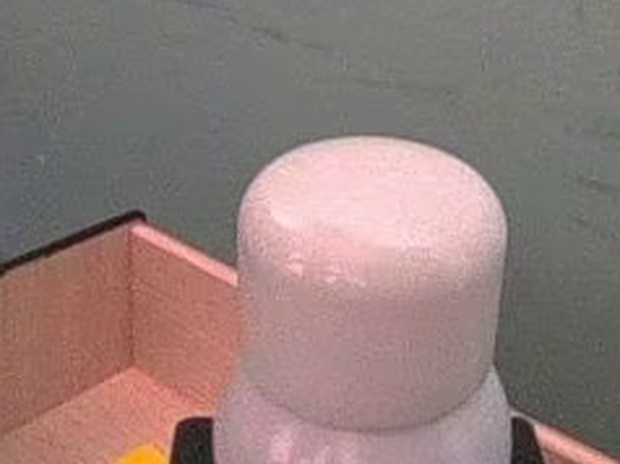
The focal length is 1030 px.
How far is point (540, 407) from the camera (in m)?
0.354
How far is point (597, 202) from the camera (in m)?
0.316
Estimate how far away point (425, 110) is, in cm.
34.9
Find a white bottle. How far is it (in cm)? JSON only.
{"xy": [360, 420], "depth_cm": 12.5}
